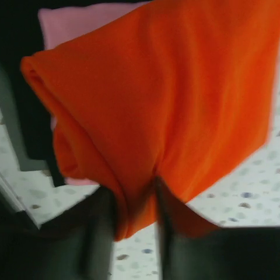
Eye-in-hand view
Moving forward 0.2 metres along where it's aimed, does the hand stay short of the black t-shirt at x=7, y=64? No.
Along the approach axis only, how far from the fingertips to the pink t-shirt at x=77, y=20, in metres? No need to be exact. About 0.13 metres.
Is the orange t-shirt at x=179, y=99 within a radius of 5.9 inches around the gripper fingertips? Yes.
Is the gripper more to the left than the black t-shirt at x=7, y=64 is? No.
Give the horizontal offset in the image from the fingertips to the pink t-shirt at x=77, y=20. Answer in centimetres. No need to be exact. Left by 5 centimetres.
